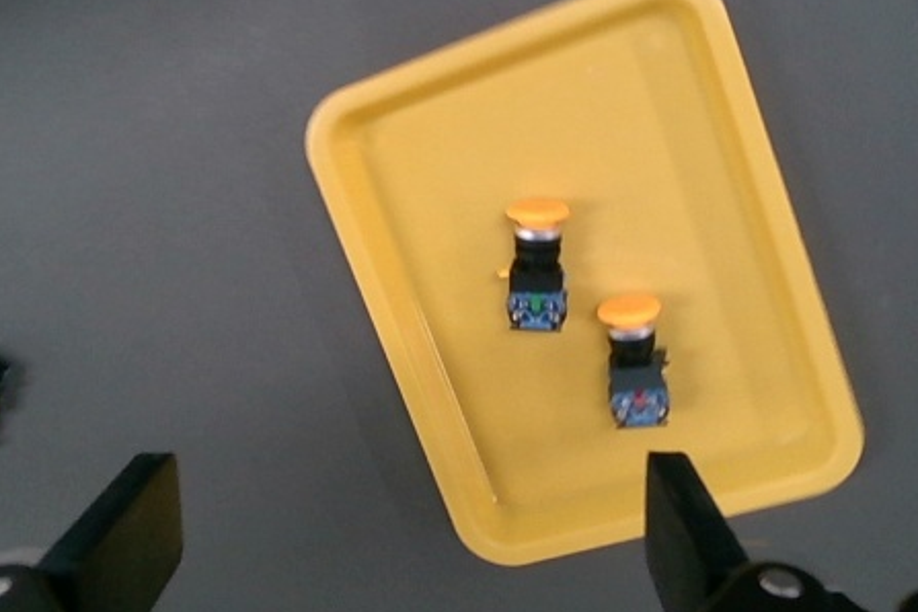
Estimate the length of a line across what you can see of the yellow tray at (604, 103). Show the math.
Actual size: about 26.5 cm
Edges: (385, 347), (792, 211)
Size in the image = sqrt((792 - 385)^2 + (347 - 211)^2) = 429 px
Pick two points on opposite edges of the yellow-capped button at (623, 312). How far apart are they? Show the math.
Actual size: about 3.8 cm
Edges: (598, 312), (660, 312)
Size in the image = 660 - 598 = 62 px
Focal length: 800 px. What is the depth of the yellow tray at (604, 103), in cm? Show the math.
Depth = focal length * actual size / size in the image = 800 * 26.5 / 429 = 49.4 cm
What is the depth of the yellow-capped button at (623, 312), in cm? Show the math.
Depth = focal length * actual size / size in the image = 800 * 3.8 / 62 = 49.0 cm
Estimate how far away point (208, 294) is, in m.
0.560
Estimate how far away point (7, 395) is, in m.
0.606
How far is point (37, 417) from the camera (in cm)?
60.5
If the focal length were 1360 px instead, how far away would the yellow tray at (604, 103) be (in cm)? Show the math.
Depth = focal length * actual size / size in the image = 1360 * 26.5 / 429 = 84.0 cm
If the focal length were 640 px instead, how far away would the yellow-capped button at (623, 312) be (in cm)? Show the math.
Depth = focal length * actual size / size in the image = 640 * 3.8 / 62 = 39.2 cm
